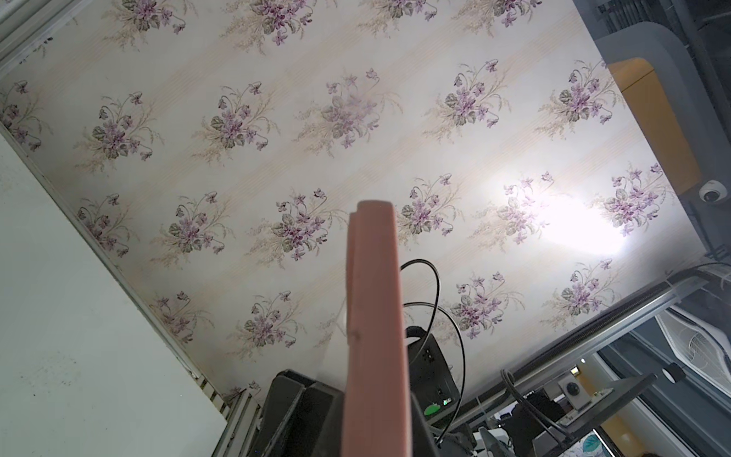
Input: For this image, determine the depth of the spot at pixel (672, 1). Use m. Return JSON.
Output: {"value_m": 1.831}
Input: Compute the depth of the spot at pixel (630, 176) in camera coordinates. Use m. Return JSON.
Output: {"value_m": 0.707}
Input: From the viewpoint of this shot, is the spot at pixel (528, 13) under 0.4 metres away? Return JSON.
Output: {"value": false}
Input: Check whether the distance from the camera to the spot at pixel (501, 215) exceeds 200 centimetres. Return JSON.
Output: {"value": false}
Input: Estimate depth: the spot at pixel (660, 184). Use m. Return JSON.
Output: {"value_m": 0.708}
